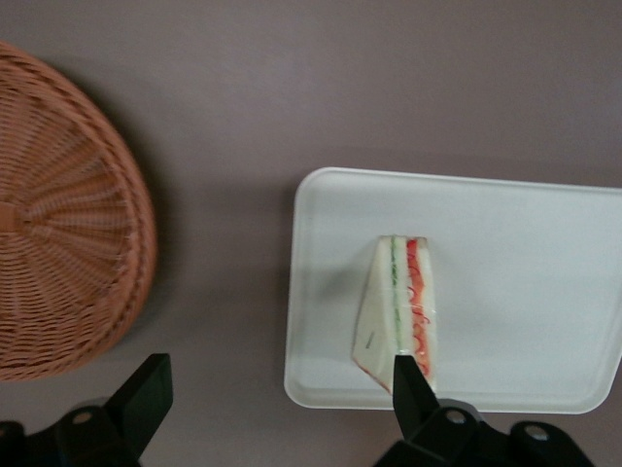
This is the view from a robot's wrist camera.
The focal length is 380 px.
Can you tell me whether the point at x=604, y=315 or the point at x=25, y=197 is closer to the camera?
Of the point at x=604, y=315 and the point at x=25, y=197, the one in front from the camera's view is the point at x=25, y=197.
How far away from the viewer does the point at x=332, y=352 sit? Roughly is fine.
The distance between the lens and the point at x=332, y=352 is 16 in.
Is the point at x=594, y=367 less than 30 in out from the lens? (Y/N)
Y.
